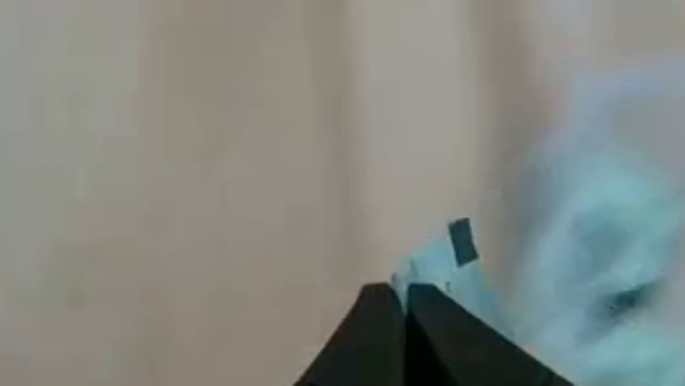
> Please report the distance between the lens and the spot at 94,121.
Approximately 0.18 m.
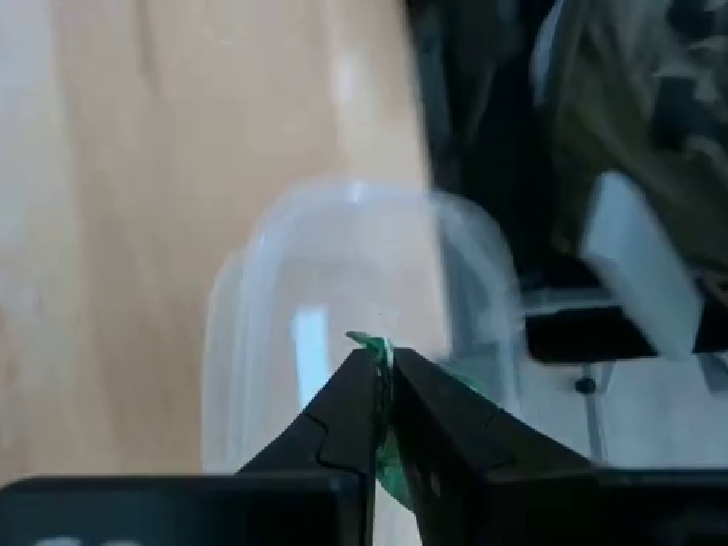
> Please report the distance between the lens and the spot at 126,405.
Approximately 0.13 m.
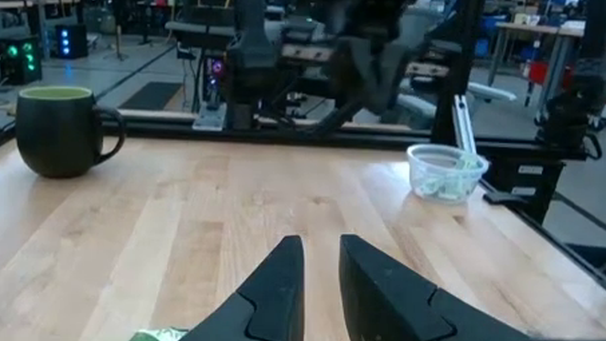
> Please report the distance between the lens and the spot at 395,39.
Approximately 0.44 m.
